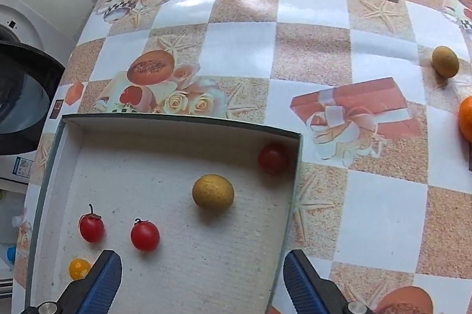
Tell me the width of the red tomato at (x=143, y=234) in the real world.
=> 2.2cm.
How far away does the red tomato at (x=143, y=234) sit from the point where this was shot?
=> 18.7cm.
